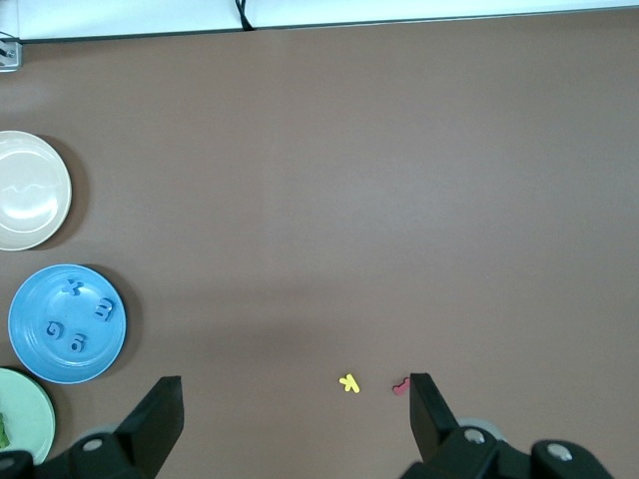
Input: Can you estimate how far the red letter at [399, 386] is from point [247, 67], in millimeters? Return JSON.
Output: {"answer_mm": 584}
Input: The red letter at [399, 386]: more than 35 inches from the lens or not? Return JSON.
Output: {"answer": false}
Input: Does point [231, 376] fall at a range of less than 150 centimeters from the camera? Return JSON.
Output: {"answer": true}
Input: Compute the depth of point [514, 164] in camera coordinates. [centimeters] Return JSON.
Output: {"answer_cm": 62.1}
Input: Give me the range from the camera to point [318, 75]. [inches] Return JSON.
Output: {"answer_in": 25.0}
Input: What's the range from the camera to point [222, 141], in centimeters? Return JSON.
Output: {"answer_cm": 64.2}
